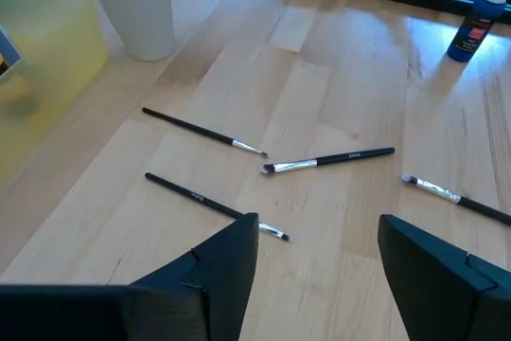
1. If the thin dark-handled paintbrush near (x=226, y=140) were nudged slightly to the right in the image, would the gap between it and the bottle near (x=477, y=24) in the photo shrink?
Yes
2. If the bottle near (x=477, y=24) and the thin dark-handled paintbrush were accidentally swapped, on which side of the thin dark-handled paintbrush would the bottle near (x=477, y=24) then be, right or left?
Left
